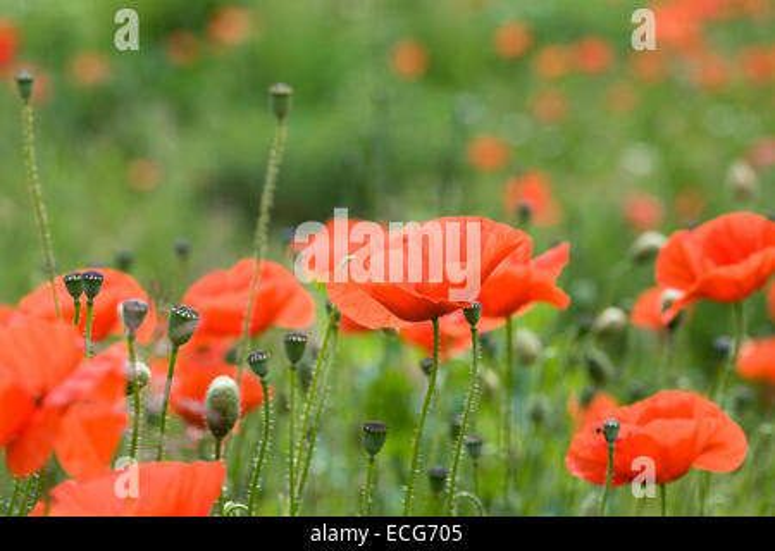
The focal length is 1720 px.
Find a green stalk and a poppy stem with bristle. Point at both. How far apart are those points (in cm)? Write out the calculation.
Green stalk: pixel (38, 200), depth ≈ 59.4 cm
Poppy stem with bristle: pixel (422, 424), depth ≈ 57.8 cm
Gap in the image plane ≈ 15.3 cm
Depth gap = 59.4 - 57.8 = 1.6 cm
Straight-line distance = √(gap in the image plane² + depth gap²) = √(15.3² + 1.6²) = 15.4 cm
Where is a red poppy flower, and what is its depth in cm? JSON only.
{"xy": [422, 271], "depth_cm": 54.4}
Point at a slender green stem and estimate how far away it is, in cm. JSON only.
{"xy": [262, 238], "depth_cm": 62.2}
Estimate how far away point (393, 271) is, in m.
0.544
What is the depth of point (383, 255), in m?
0.550
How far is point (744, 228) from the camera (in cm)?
65.1
